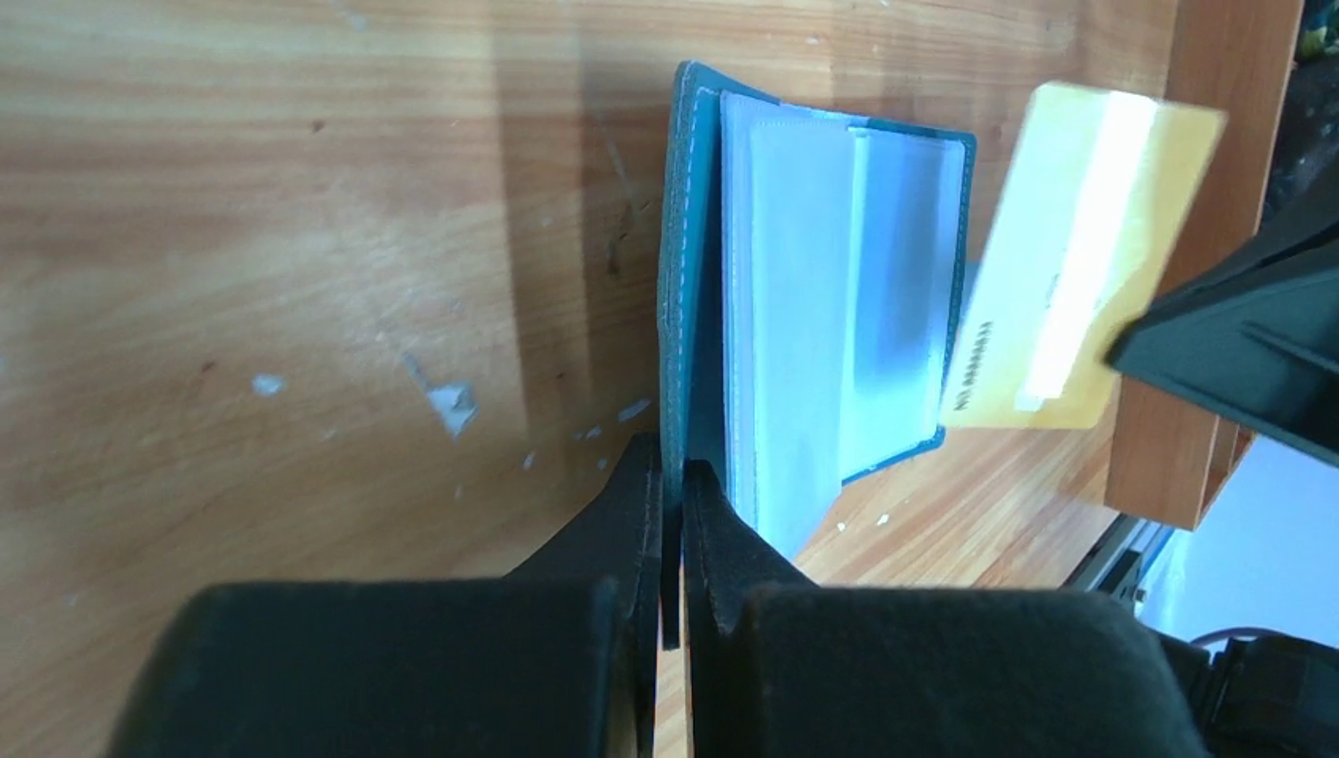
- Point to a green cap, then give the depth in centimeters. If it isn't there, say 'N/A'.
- N/A
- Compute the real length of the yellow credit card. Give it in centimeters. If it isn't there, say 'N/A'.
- Around 8.6 cm, longest side.
